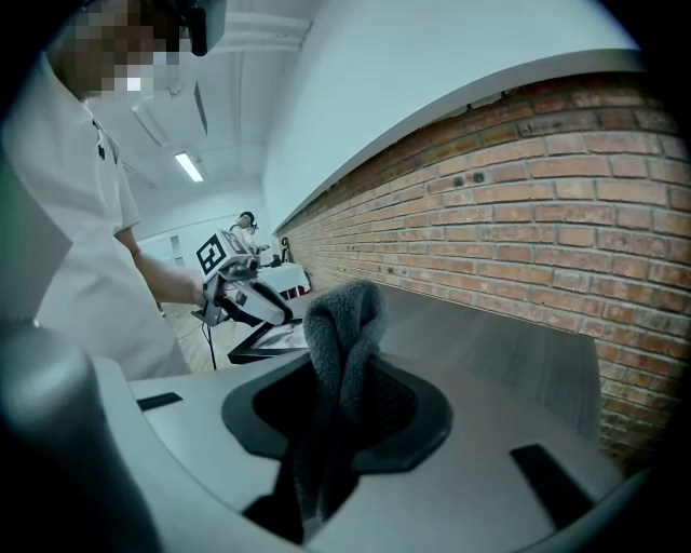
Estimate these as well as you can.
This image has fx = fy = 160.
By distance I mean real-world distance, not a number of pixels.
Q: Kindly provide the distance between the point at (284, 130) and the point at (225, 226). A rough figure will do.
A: roughly 3039 millimeters
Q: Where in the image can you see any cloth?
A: (343, 344)
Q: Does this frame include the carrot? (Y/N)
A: N
